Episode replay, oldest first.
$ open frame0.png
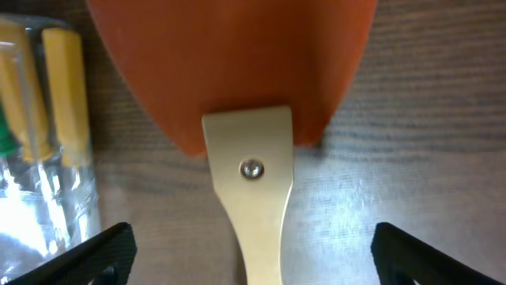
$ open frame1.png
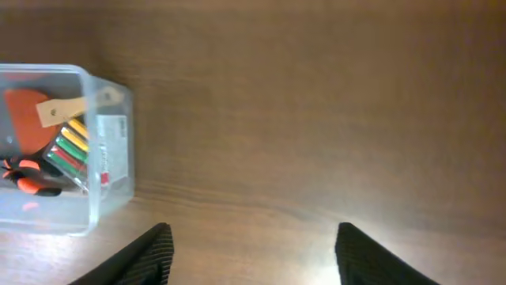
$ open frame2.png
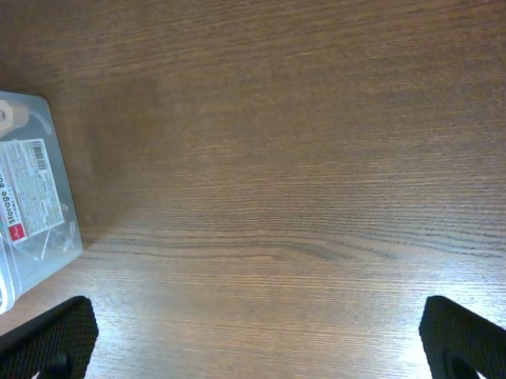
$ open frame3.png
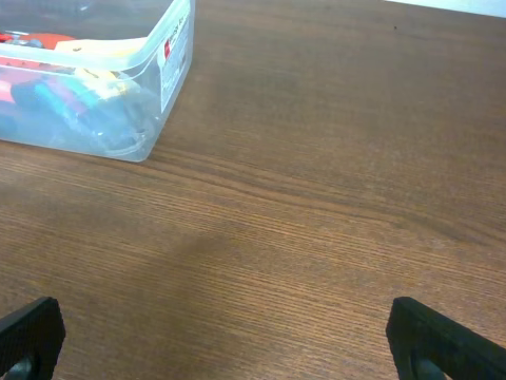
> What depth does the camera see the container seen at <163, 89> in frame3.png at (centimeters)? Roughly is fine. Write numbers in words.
twenty-six centimetres
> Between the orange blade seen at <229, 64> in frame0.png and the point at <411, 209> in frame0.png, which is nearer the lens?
the orange blade seen at <229, 64> in frame0.png
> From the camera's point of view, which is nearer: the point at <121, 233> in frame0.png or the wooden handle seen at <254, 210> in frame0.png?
the point at <121, 233> in frame0.png
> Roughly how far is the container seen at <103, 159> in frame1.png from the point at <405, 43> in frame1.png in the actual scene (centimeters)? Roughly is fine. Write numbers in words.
thirty-nine centimetres
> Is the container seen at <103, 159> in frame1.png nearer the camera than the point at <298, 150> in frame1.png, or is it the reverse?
the container seen at <103, 159> in frame1.png
